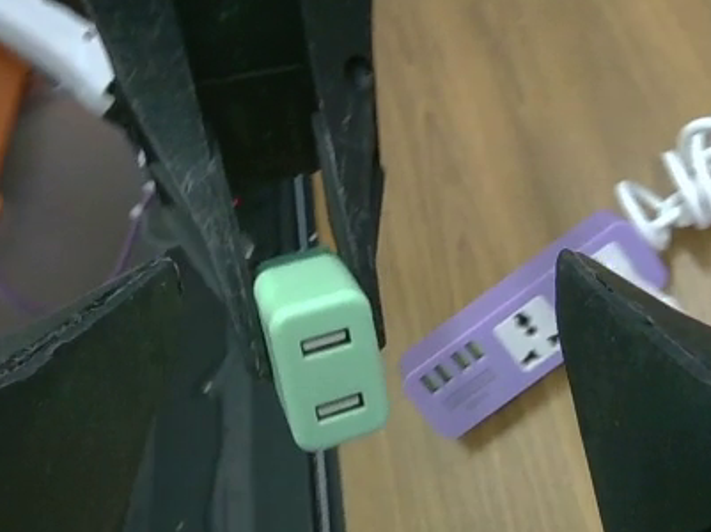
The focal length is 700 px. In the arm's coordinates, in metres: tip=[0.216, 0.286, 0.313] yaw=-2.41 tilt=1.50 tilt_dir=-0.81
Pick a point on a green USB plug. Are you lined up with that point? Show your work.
Green USB plug: at (318, 320)
Spot straight below the gripper: (596, 512)
Gap right in the picture ~ -0.023 m
Gap up in the picture ~ 0.002 m
Picture right, in the arm's axes = (cos(yaw), sin(yaw)) = (cos(-2.41), sin(-2.41)) = (-0.744, -0.668)
Picture up, in the arm's axes = (-sin(yaw), cos(yaw)) = (0.668, -0.744)
Move = gap right * picture right + gap up * picture up = -0.023 * (-0.744, -0.668) + 0.002 * (0.668, -0.744) = (0.018, 0.014) m
Target = tip + move = (0.216, 0.286) + (0.018, 0.014) = (0.234, 0.300) m
Distance to move = sqrt(0.018**2 + 0.014**2) = 0.023 m
Lined up (within 0.02 m)? 0.023 >= 0.02, so no
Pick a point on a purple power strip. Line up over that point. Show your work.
Purple power strip: at (499, 346)
Spot straight below the gripper: (596, 512)
Gap right in the picture ~ -0.033 m
Gap up in the picture ~ 0.082 m
Picture right, in the arm's axes = (cos(yaw), sin(yaw)) = (cos(-2.41), sin(-2.41)) = (-0.744, -0.668)
Picture up, in the arm's axes = (-sin(yaw), cos(yaw)) = (0.668, -0.744)
Move = gap right * picture right + gap up * picture up = -0.033 * (-0.744, -0.668) + 0.082 * (0.668, -0.744) = (0.079, -0.039) m
Target = tip + move = (0.216, 0.286) + (0.079, -0.039) = (0.295, 0.247) m
Distance to move = sqrt(0.079**2 + (-0.039)**2) = 0.088 m
Lined up to begin with (within 0.02 m)? 0.088 >= 0.02, so no
